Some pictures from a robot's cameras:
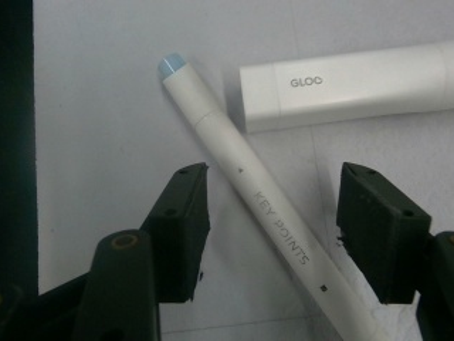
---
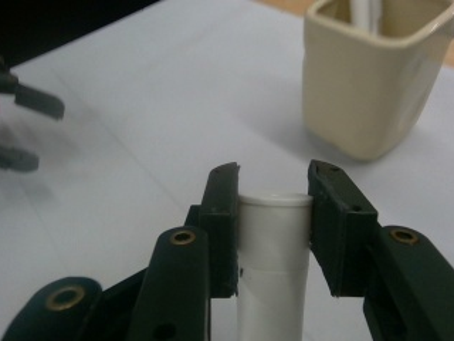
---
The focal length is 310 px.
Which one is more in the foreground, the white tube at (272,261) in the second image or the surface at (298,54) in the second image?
The white tube at (272,261) in the second image.
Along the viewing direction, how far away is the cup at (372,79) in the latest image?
About 18.4 centimetres.
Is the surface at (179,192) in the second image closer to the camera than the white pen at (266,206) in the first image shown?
No.
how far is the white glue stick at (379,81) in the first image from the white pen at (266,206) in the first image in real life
About 5.6 centimetres.
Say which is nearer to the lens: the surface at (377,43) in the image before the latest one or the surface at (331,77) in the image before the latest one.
The surface at (331,77) in the image before the latest one.
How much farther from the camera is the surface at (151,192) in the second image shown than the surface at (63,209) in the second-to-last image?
14.4 centimetres.
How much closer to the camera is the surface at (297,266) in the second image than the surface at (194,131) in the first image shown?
3.2 centimetres.
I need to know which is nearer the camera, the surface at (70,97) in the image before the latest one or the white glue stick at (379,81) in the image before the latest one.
The white glue stick at (379,81) in the image before the latest one.
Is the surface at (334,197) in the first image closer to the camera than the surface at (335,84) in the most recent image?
Yes.
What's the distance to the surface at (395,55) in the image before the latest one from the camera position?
About 9.9 centimetres.
